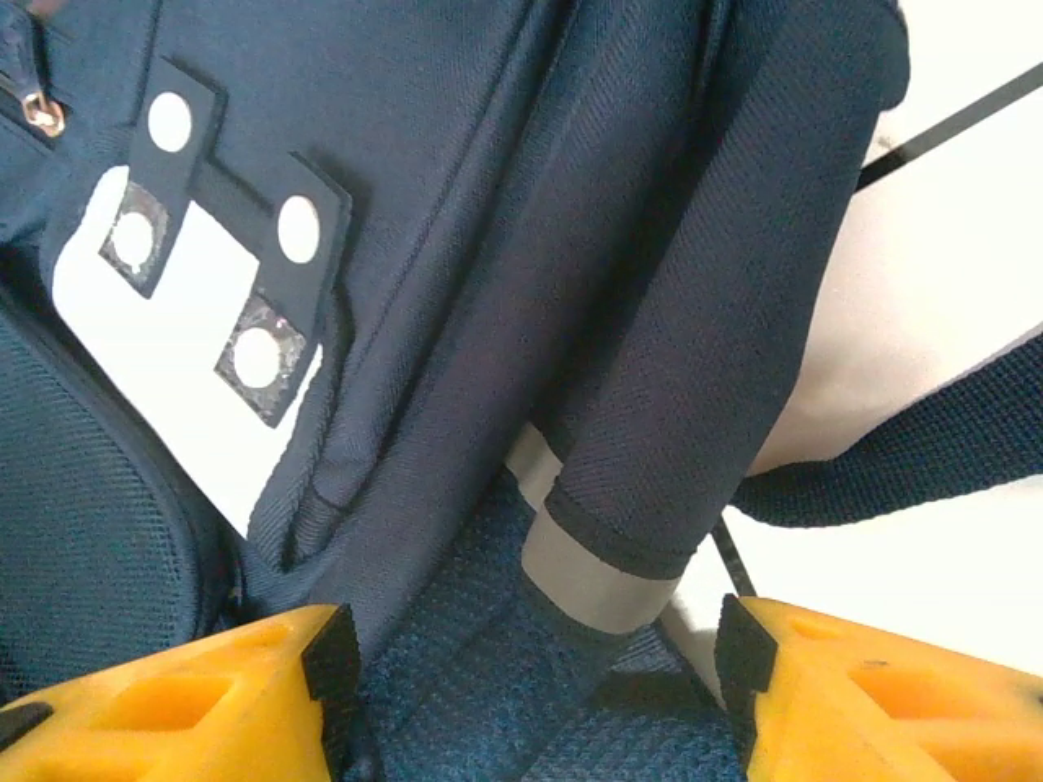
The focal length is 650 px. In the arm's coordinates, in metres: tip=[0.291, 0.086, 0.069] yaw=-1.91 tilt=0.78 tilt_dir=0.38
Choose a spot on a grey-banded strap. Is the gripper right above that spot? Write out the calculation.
Grey-banded strap: pixel (603, 571)
Where the gripper would land: (568, 620)
Offset right in the image ≈ 0.006 m
Offset up in the image ≈ 0.009 m
Image right, in the arm's axes = (cos(yaw), sin(yaw)) = (cos(-1.91), sin(-1.91)) = (-0.333, -0.943)
Image up, in the arm's axes = (-sin(yaw), cos(yaw)) = (0.943, -0.333)
Move = offset right * image right + offset up * image up = 0.006 * (-0.333, -0.943) + 0.009 * (0.943, -0.333) = (0.006, -0.009) m
New position = tip + move = (0.291, 0.086) + (0.006, -0.009) = (0.297, 0.077) m
Distance to move = sqrt(0.006^2 + (-0.009)^2) = 0.011 m
Lined up (within 0.02 m)? 0.011 < 0.02, so yes
